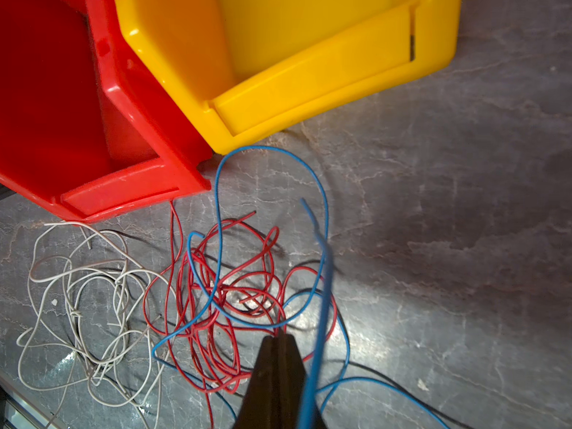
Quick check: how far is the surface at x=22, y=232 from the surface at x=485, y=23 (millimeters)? ~417 millimeters
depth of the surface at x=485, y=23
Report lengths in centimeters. ~12.4 centimeters
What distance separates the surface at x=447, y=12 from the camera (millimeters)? ~89 millimeters
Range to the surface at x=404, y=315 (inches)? ~5.6 inches
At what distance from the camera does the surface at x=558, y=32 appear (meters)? ~0.116 meters
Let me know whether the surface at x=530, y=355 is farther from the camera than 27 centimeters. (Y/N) N
